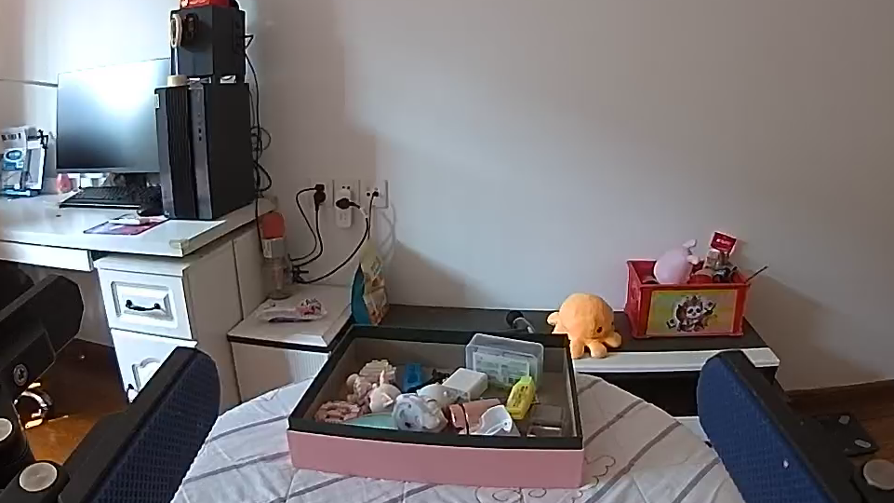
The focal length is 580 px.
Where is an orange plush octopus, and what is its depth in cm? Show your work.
Pixel: (584, 320)
Edge pixels: (565, 298), (608, 355)
Apparent size = sqrt((608 - 565)**2 + (355 - 298)**2) = 71 px
Physical size ~ 19.0 cm
Distance from the camera = focal length * physical size / apparent size = 580 * 19.0 / 71 = 155.2 cm
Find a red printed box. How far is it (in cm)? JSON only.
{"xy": [687, 309], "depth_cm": 147.7}
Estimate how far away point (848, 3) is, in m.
1.475
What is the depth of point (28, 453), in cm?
7.7
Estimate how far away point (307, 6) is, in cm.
169.0
